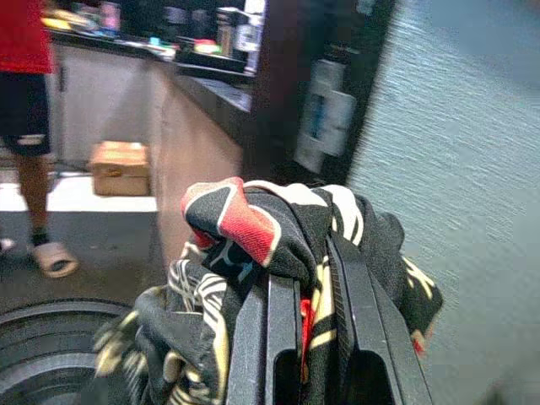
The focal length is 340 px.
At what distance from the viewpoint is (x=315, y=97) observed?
21.6 centimetres

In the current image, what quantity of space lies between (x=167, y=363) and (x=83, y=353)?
394 mm

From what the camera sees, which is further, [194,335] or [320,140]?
[320,140]

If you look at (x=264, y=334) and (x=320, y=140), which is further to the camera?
(x=320, y=140)

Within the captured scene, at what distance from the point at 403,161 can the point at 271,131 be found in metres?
0.095

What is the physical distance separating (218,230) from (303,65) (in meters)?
0.162

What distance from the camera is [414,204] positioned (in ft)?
0.845

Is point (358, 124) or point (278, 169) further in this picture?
point (278, 169)

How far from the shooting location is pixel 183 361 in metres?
0.099

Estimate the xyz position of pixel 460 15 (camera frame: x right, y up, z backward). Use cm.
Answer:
(11.1, 10.6, -19.4)

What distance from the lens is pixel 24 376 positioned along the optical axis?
39.8 cm

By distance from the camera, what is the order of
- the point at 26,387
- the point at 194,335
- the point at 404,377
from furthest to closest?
the point at 26,387 > the point at 194,335 > the point at 404,377

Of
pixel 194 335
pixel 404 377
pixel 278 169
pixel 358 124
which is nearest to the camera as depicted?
pixel 404 377

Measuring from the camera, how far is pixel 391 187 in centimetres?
23.9

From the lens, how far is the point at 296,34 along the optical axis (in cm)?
22.0

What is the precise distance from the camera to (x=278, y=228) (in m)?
0.084

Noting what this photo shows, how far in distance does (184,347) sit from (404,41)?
0.609ft

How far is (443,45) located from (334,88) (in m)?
0.067

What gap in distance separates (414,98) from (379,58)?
37mm

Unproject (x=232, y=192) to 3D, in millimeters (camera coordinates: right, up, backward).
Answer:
(-9, 2, -93)

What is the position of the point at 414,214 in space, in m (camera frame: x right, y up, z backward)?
(0.114, -0.010, -0.263)

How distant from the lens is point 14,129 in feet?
3.586

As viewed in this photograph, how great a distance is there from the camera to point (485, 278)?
1.146 ft
